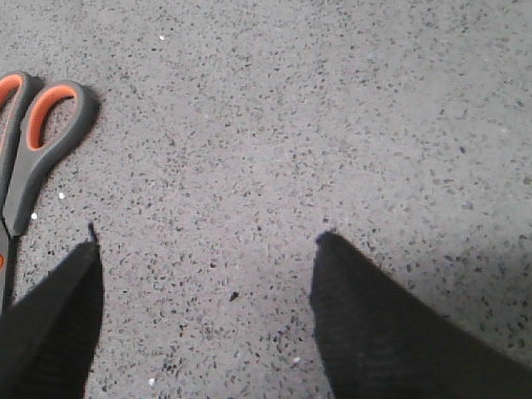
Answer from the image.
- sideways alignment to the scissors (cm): 11 left
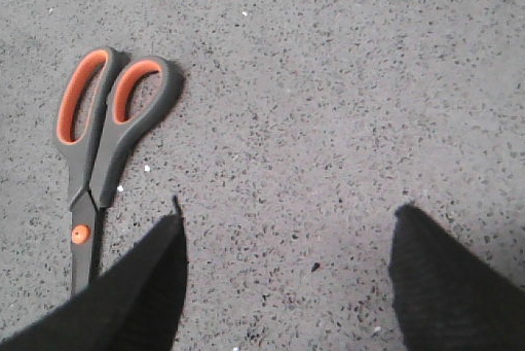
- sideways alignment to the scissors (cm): 11 left
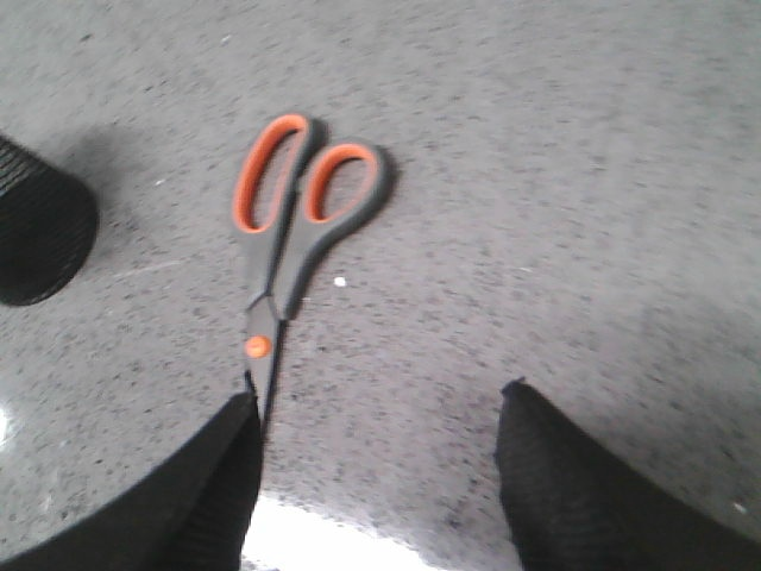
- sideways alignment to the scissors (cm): 4 left
